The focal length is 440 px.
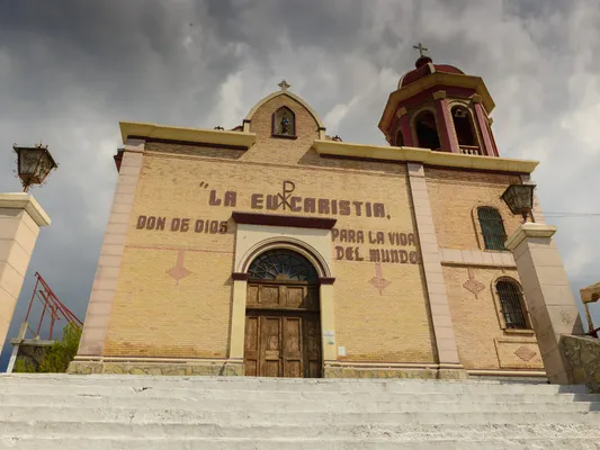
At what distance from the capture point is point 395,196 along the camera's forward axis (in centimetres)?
1421

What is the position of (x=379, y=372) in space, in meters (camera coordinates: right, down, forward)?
(2.06, 3.81, 11.25)

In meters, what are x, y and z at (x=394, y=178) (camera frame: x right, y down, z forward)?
(3.17, -1.56, 14.62)

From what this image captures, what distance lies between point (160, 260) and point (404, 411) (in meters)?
8.13

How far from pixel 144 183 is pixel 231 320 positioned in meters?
4.95

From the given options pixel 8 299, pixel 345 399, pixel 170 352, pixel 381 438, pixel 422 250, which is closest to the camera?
pixel 381 438

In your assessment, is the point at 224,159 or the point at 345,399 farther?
the point at 224,159

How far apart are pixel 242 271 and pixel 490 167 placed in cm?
957

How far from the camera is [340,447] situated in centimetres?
465

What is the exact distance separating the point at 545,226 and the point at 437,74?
10205mm

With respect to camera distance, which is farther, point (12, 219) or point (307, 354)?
point (307, 354)

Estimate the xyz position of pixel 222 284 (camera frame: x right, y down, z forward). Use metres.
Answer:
(-2.08, 1.59, 11.81)

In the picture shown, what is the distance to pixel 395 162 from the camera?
49.0 feet

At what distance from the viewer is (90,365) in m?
10.3

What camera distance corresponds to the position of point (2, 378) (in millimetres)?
6461

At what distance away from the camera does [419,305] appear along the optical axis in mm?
12359

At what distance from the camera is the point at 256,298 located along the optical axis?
1207cm

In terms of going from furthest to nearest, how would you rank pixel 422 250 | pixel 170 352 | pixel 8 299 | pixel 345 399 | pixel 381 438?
pixel 422 250
pixel 170 352
pixel 8 299
pixel 345 399
pixel 381 438

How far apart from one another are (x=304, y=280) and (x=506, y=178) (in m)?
8.41

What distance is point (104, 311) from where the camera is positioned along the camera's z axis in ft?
35.9

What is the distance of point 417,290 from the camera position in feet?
41.3

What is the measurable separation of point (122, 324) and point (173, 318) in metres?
1.24

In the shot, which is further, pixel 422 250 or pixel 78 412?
pixel 422 250
